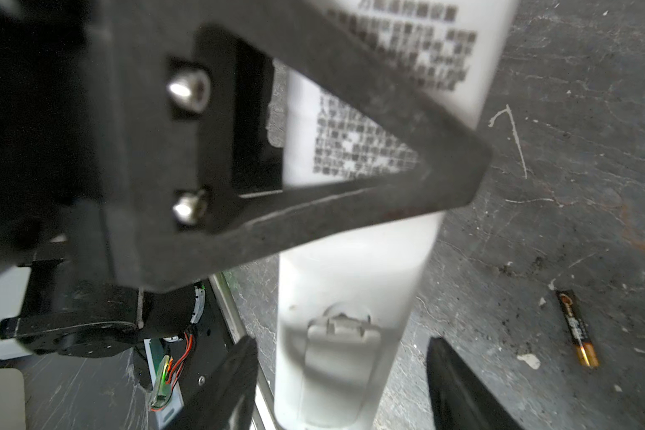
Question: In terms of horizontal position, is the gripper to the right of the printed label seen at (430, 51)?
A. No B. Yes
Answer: A

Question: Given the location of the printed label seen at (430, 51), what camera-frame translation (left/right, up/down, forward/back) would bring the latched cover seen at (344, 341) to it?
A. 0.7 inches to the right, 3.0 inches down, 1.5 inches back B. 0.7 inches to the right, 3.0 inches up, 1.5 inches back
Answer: B

